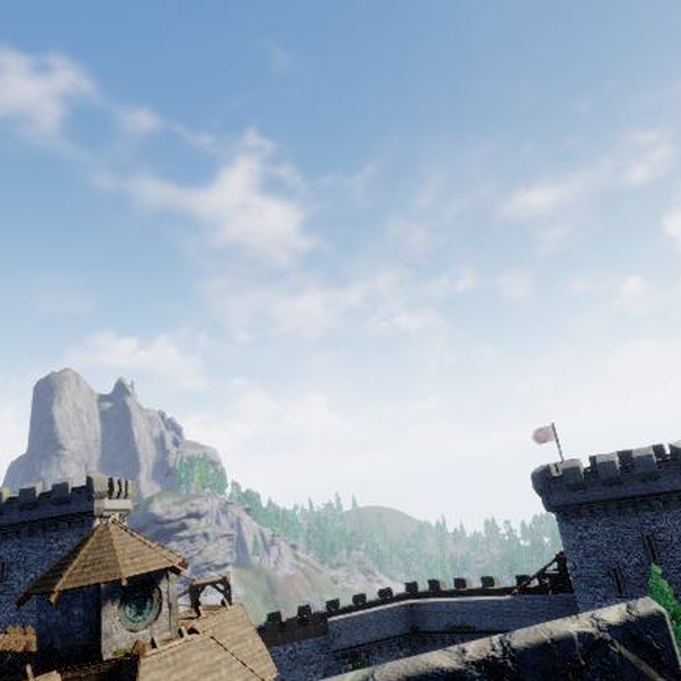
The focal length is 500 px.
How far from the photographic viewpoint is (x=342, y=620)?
154 ft

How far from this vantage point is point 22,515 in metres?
43.5

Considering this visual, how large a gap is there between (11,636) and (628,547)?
131 feet

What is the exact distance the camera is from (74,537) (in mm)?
43898

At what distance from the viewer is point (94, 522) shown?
44532 mm

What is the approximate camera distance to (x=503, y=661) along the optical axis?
1.24 metres

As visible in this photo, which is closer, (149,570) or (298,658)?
(149,570)

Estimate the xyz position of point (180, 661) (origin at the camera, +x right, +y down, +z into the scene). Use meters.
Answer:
(-6.00, 12.31, 19.18)

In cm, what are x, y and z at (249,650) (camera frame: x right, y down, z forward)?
(-426, 1499, 2400)

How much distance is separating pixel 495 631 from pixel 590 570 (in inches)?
460

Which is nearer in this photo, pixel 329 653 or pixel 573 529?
pixel 573 529

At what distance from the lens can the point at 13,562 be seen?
42.8m

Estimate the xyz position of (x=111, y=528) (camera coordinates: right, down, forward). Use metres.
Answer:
(-10.21, 8.58, 23.01)

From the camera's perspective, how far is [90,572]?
814 inches

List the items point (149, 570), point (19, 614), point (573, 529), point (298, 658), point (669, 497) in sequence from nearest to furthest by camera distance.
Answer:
point (149, 570) < point (669, 497) < point (573, 529) < point (19, 614) < point (298, 658)

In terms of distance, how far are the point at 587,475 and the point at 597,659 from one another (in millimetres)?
41393

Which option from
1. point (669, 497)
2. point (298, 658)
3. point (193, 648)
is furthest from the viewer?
point (298, 658)

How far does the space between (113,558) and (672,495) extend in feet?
115

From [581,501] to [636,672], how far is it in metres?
41.6

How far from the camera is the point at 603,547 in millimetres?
36124

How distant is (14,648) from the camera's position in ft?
80.5

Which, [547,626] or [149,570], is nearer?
[547,626]

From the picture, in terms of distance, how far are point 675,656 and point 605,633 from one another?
211 millimetres
